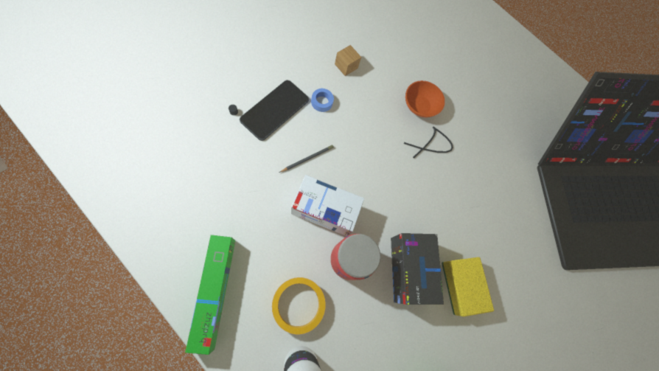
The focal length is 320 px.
(1) The box at (327, 206) is it farther from camera than the laptop at (607, 175)? Answer yes or no.
Solution: No
(2) Which one is deeper in the image, the point at (331, 110) or the sponge at (467, 287)?
Solution: Probably the point at (331, 110).
(3) The laptop at (607, 175) to the sponge at (467, 287), how far?
Solution: I get 48.1 centimeters.
